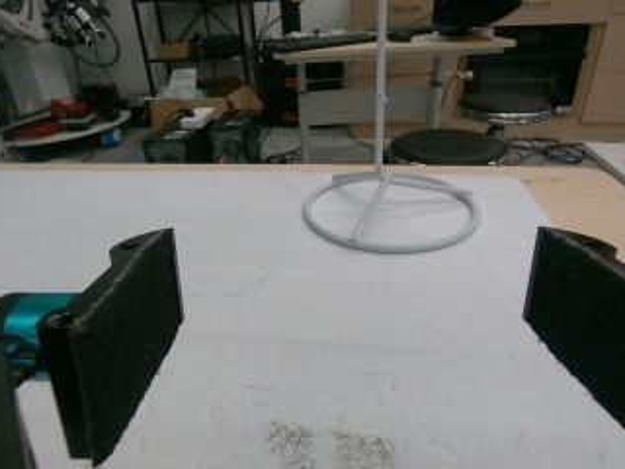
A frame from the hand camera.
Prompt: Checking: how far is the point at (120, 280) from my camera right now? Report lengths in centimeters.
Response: 7.2 cm

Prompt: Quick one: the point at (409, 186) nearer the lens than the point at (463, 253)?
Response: nope

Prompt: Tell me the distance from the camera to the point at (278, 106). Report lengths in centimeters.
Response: 281.5 cm

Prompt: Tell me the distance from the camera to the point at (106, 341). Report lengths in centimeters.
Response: 6.7 cm

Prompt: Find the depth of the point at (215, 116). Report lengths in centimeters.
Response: 187.3 cm

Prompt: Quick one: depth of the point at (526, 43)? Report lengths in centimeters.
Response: 231.5 cm

